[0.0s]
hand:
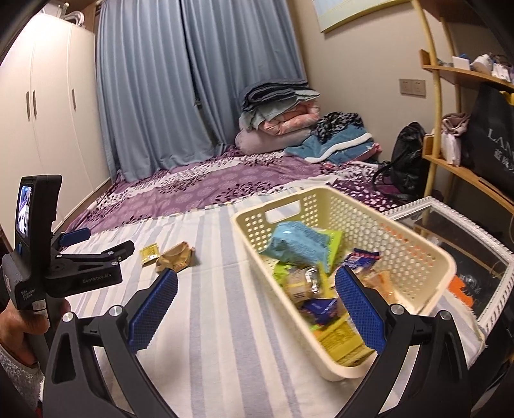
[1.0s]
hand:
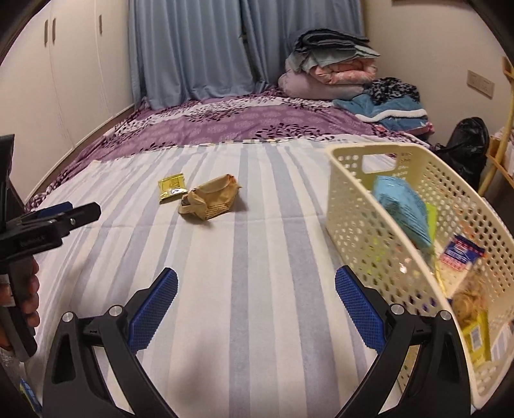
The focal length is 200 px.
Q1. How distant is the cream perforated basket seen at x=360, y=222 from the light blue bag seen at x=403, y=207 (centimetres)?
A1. 5.6

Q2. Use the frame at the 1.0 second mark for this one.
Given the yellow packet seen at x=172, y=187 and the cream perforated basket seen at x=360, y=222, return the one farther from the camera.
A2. yellow packet

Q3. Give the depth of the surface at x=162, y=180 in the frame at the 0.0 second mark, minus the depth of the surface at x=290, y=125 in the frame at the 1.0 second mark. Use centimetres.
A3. 50.4

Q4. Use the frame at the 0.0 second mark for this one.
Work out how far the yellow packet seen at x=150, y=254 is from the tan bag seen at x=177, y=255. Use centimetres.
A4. 10.7

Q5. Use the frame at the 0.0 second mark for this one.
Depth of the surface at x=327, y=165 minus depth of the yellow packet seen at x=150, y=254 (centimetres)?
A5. 61.4

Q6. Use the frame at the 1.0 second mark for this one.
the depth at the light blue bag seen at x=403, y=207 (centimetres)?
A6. 15.6

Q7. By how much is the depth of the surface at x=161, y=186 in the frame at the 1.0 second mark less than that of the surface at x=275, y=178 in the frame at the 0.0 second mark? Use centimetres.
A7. 65.1

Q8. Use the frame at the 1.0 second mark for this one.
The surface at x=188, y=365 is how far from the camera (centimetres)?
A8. 13.1

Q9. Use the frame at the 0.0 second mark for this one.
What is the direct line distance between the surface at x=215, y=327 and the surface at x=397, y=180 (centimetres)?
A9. 85.6

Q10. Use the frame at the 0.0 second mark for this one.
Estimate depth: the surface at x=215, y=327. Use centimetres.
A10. 24.8

